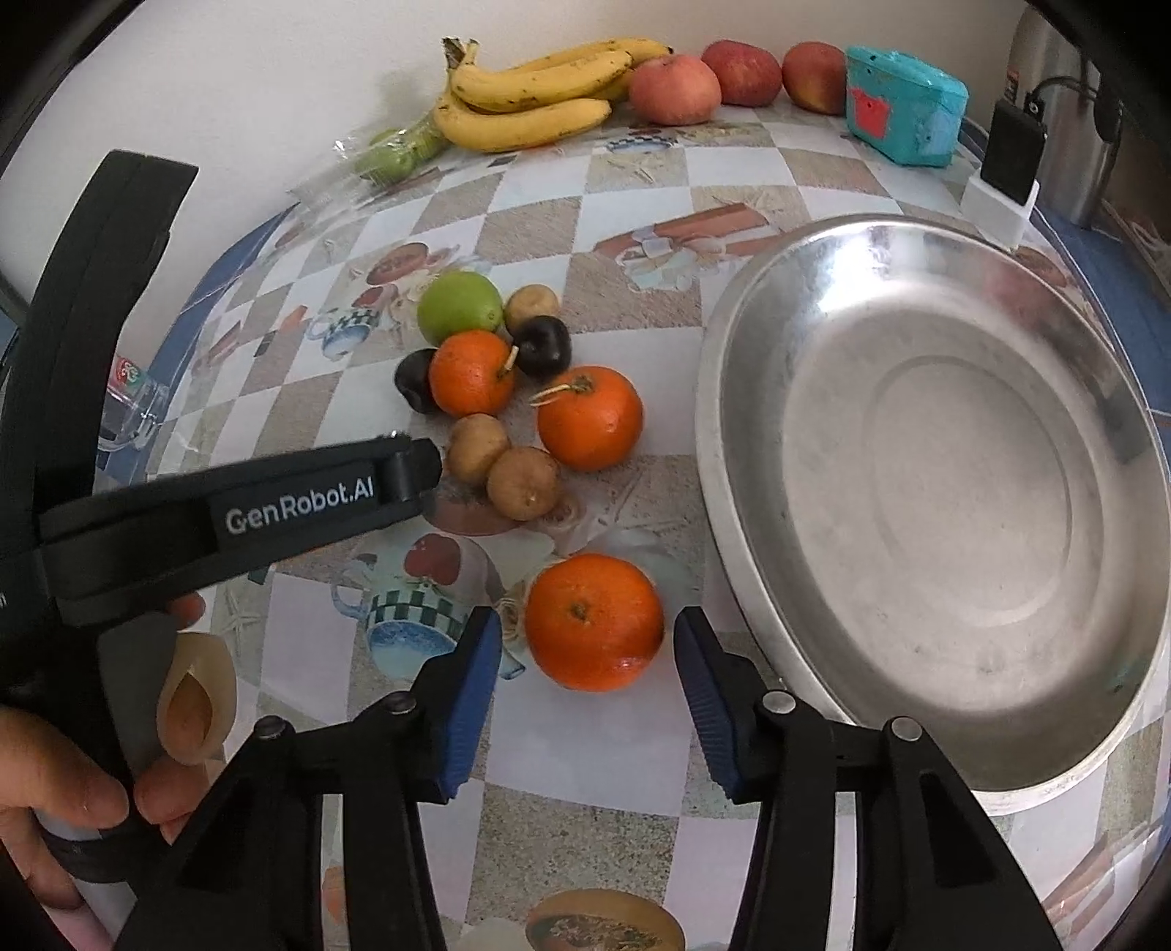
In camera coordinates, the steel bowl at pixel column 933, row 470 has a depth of 129 millimetres.
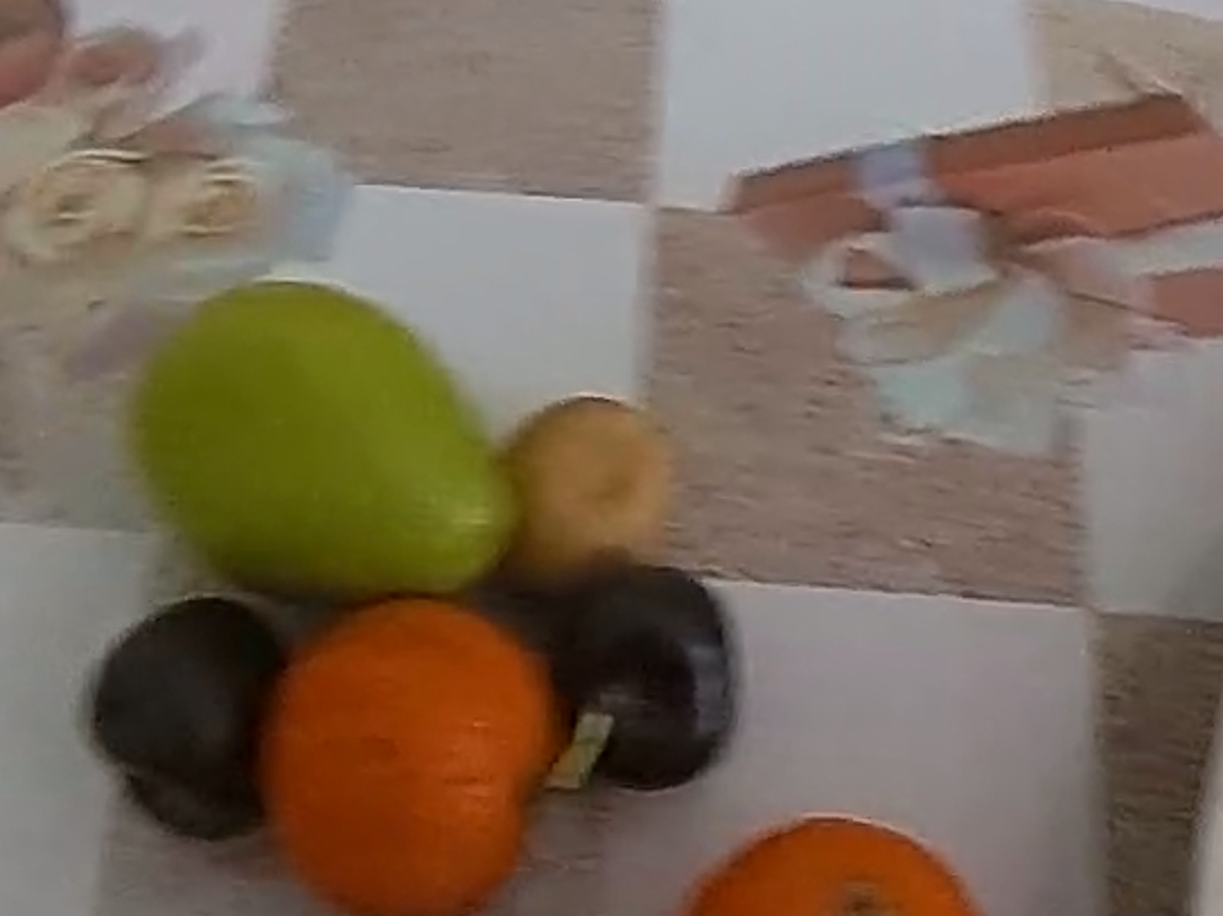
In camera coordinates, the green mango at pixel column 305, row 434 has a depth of 159 millimetres.
